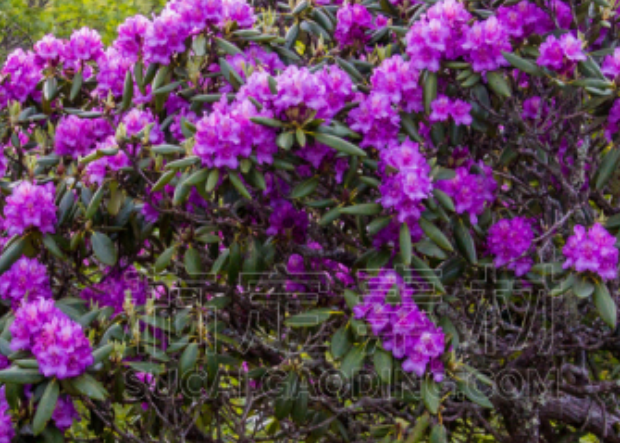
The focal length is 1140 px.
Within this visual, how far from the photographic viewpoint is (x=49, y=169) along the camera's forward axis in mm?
2469

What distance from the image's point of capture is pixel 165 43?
2.40 m

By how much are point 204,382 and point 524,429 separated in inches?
28.4

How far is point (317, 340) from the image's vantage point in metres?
2.30

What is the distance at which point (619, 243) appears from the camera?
221cm

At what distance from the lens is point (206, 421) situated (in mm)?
2452

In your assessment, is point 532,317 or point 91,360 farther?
point 532,317

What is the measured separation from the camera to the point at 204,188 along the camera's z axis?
205 centimetres

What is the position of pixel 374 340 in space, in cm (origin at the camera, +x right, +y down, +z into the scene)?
(12, 22, 209)

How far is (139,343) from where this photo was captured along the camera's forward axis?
85.2 inches

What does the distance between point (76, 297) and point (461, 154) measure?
848 millimetres

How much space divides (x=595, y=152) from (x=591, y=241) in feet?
1.29

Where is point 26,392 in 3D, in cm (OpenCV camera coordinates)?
(-52, 31, 207)

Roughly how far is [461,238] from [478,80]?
297 mm

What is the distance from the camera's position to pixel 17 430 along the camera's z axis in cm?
204

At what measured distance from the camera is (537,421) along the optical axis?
247 cm

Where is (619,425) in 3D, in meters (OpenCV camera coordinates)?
(0.78, 0.51, 2.81)

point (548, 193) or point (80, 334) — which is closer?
point (80, 334)

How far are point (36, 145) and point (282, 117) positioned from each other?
2.67 feet

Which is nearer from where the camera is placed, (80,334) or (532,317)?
(80,334)

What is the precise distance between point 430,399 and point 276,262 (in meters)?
0.50
